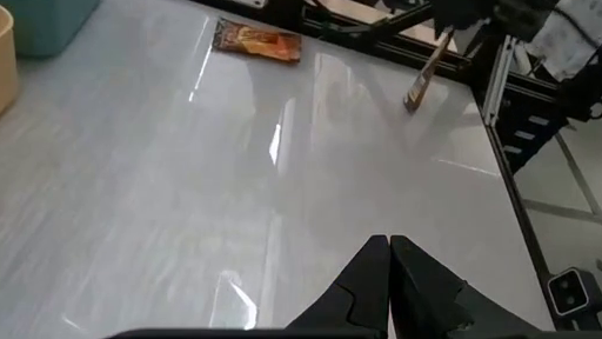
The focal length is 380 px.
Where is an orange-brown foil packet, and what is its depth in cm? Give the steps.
Pixel: (240, 38)
Edges: (215, 33), (300, 51)
Size in the image = √((300 - 215)² + (51 - 33)²) = 87 px
Real size ≈ 12.3 cm
Distance from the camera = focal length · real size / size in the image = 380 · 12.3 / 87 = 53.7 cm
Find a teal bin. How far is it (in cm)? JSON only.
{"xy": [52, 13], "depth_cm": 38.3}
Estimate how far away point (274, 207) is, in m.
0.40
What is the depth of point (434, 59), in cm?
56.1
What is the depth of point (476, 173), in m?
0.55
